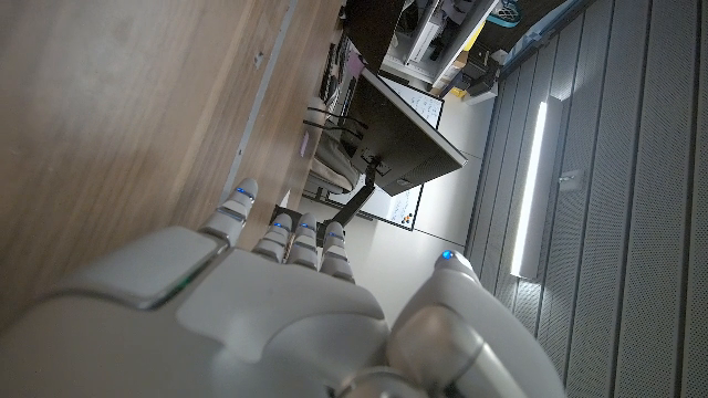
Work out how far point 194,208 is from point 616,65.
[1] 856 mm [2] 1396 mm [3] 2276 mm [4] 525 mm
[3] 2276 mm
Estimate the distance from the camera to point 68,154.
[1] 45 mm [2] 97 mm [3] 447 mm [4] 208 mm
[2] 97 mm
Which one is closer up, point 616,65 or point 59,84?
[1] point 616,65 [2] point 59,84
[2] point 59,84
Measure how much further back point 388,265 is relative to point 96,22.
[1] 2189 mm [2] 4308 mm [3] 1113 mm
[1] 2189 mm
Assess if point 120,239 is at a larger distance from the camera than point 194,208.
[1] No [2] Yes
[1] No
Estimate, in the real 3D scene, the distance from point 120,239 to point 96,22.
[1] 185 mm [2] 96 mm
[2] 96 mm
How far is point 388,265 from point 59,84?
[1] 2316 mm [2] 3260 mm
[1] 2316 mm
